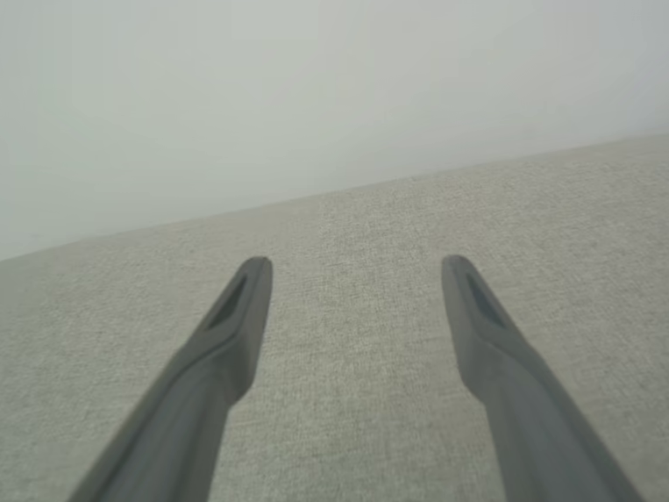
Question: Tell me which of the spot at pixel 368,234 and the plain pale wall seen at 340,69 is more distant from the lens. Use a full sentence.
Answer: Measured from the camera, the farther of the spot at pixel 368,234 and the plain pale wall seen at 340,69 is the plain pale wall seen at 340,69.

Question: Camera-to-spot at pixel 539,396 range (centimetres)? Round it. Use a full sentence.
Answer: The distance between the lens and the spot at pixel 539,396 is 6 cm.

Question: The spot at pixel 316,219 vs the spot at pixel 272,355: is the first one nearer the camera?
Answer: No

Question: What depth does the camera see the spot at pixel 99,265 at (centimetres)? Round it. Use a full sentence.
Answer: The camera depth at the spot at pixel 99,265 is 32 cm.

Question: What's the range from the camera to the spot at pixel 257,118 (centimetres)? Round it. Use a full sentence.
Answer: The camera's distance to the spot at pixel 257,118 comes out to 50 cm.

